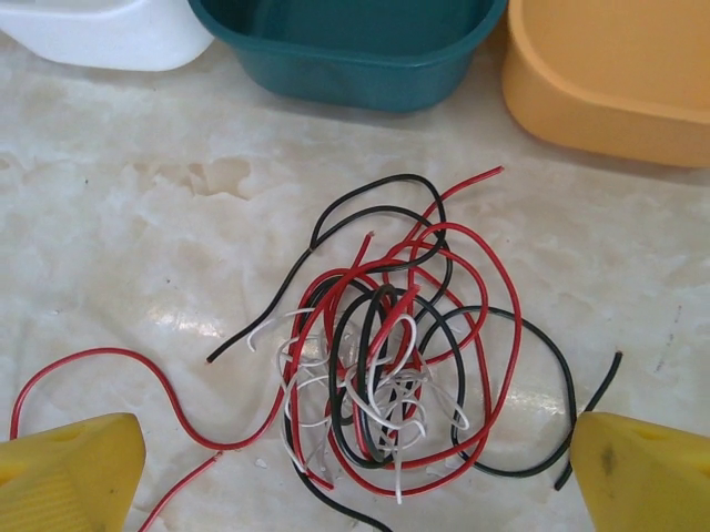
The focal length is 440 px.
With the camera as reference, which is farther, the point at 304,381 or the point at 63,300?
the point at 63,300

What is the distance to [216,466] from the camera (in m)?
0.235

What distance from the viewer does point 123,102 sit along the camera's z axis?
0.931 ft

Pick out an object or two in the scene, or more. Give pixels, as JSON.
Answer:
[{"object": "cables", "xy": [388, 355]}]

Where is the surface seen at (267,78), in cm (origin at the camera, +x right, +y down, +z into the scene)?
(-4.9, -10.8, 24.3)

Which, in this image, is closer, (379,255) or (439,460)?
(439,460)

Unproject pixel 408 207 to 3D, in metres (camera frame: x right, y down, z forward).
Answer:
(0.031, -0.037, 0.255)

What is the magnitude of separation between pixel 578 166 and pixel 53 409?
33.3 centimetres

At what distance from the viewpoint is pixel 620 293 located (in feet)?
0.774

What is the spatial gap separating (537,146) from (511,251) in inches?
2.59

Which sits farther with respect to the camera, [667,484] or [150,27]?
[150,27]

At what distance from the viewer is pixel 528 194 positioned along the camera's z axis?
0.251 metres

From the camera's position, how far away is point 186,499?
0.232 meters

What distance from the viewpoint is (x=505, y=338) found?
0.236m

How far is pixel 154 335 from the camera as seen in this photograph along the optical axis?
25.2 centimetres

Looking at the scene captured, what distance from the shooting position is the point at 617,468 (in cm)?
8.0

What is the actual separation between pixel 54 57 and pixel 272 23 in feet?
0.449

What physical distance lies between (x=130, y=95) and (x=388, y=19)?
17.5 cm
